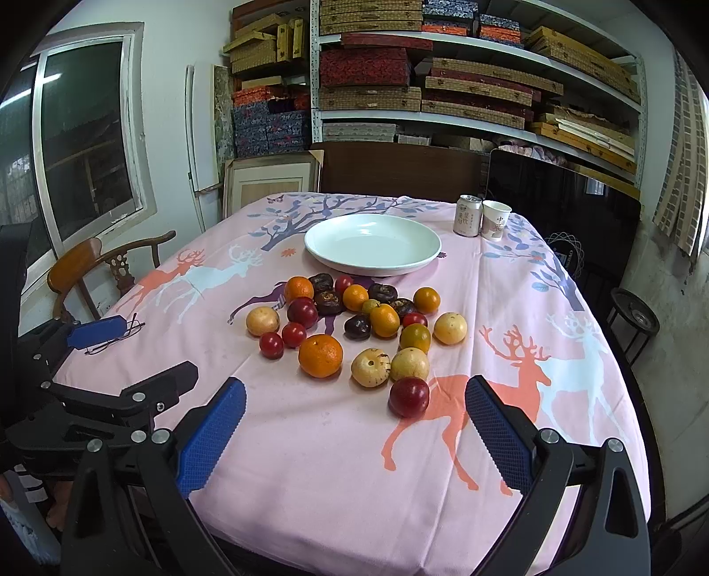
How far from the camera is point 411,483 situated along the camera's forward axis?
0.644 ft

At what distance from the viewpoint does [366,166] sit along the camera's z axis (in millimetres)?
1301

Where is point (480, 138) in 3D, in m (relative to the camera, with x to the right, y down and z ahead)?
(0.661, -0.872, 1.155)

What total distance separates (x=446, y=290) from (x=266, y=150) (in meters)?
1.578

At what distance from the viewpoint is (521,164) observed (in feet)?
3.205

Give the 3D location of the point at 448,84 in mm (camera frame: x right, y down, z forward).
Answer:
(441, -1040, 940)

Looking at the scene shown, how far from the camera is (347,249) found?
529 millimetres

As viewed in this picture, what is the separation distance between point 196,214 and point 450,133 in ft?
5.103

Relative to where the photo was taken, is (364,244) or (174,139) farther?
(174,139)

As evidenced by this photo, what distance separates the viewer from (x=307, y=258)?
0.506 meters

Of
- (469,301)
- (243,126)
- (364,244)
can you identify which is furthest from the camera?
(243,126)

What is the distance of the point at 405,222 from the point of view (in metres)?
0.576

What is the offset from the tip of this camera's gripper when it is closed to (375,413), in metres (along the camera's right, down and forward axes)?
(0.019, 0.073, 0.128)

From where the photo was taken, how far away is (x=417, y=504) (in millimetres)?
180

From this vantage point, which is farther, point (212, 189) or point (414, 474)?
point (212, 189)

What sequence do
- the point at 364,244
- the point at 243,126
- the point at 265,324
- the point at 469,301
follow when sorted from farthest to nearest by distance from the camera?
the point at 243,126 > the point at 364,244 > the point at 469,301 > the point at 265,324

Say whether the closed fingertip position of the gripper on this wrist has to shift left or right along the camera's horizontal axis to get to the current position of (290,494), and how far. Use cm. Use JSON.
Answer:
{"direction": "left", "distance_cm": 5.7}

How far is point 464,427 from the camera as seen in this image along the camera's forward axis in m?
0.236

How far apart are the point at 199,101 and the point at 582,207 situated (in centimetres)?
216.4

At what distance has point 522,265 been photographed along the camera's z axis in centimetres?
47.8

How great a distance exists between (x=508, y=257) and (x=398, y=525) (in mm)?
525

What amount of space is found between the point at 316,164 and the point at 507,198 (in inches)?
38.83

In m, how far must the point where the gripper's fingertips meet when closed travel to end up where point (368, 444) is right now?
0.139

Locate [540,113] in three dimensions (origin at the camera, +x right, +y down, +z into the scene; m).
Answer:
(0.980, -1.005, 0.934)

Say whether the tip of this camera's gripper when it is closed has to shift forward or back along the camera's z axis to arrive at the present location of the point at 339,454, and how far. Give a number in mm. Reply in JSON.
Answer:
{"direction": "forward", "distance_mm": 93}

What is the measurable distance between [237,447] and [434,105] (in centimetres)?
146.0
